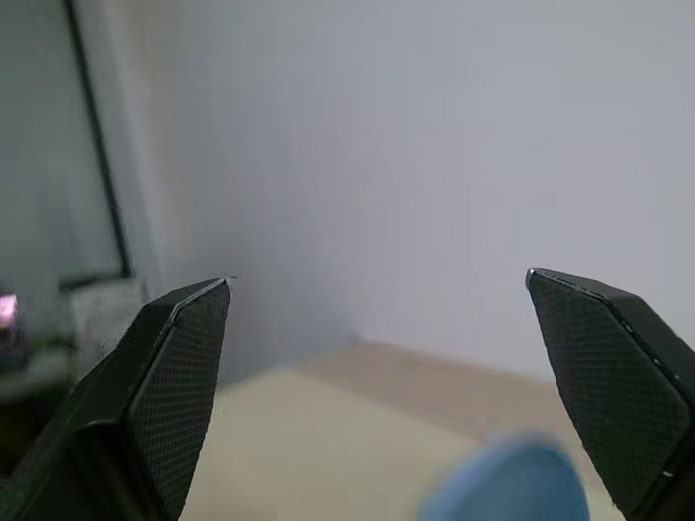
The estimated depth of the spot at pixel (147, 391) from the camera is 6.1 centimetres.
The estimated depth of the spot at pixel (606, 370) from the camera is 7.3 centimetres.
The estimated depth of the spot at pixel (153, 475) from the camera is 6.2 centimetres.
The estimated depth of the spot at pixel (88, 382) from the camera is 6.1 centimetres.
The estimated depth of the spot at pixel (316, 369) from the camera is 83.3 centimetres.
